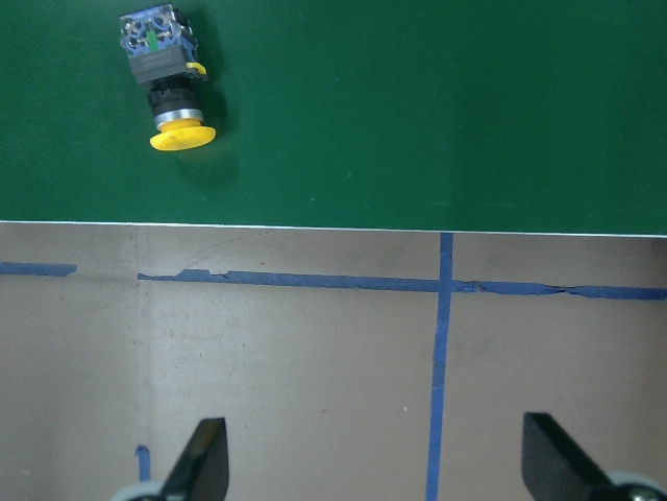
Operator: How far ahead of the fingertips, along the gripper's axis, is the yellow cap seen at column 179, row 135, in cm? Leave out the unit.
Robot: 13.7
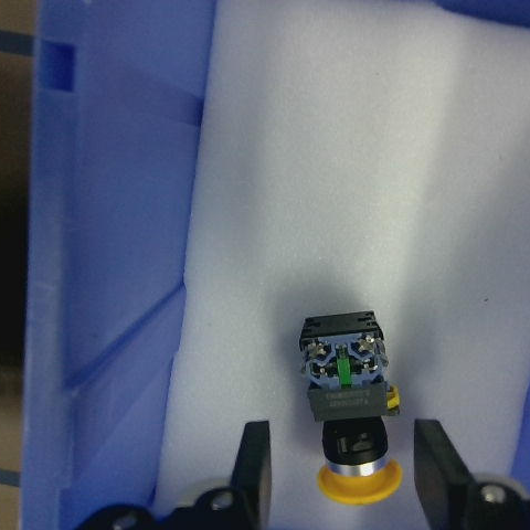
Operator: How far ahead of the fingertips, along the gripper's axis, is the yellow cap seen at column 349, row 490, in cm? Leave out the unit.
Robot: 6.3
